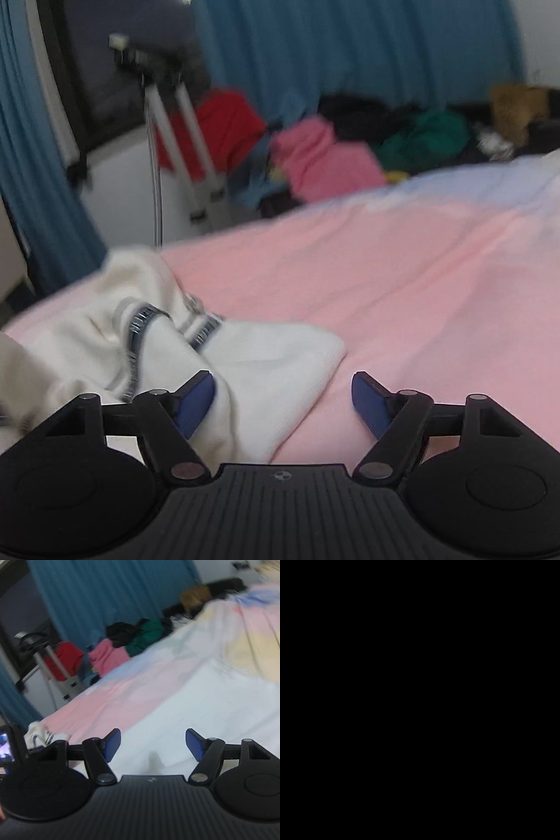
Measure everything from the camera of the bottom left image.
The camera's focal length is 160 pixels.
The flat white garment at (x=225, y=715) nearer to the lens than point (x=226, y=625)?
yes
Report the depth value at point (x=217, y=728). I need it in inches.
8.5
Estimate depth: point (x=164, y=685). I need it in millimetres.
360
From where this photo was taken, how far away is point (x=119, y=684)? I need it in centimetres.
47.1
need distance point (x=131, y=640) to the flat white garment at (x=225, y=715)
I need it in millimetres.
1117
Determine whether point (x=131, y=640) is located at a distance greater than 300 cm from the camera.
no
